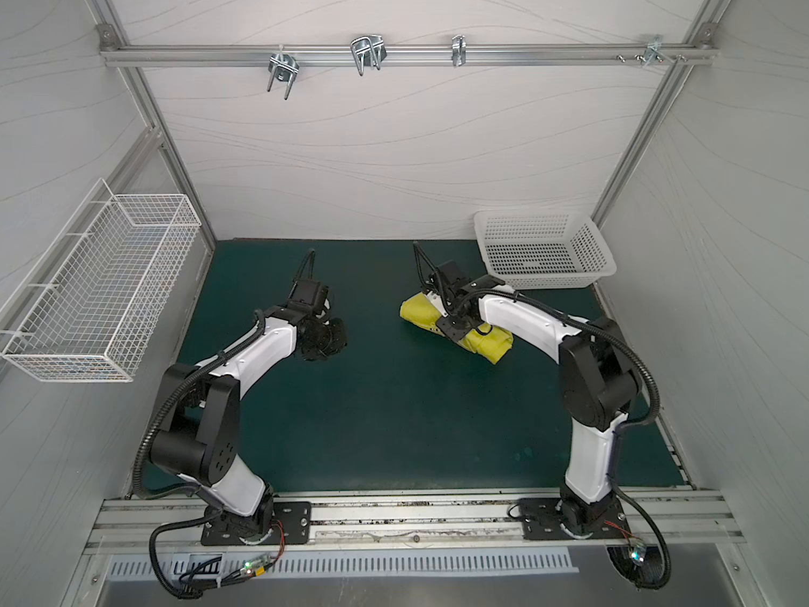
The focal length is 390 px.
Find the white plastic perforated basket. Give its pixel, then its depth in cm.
(552, 249), 122.1 cm
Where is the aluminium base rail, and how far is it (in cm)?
(350, 518), 76.4 cm
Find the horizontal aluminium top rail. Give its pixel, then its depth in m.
(351, 56), 0.685 m
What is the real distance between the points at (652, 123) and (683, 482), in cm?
80.1
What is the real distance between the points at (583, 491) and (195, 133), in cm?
110.5
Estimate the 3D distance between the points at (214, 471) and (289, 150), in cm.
82.4
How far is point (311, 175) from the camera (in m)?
1.084
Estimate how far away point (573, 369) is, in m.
0.511
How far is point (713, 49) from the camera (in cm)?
79.0
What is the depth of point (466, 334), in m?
0.873
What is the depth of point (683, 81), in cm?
86.3
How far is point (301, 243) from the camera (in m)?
1.274
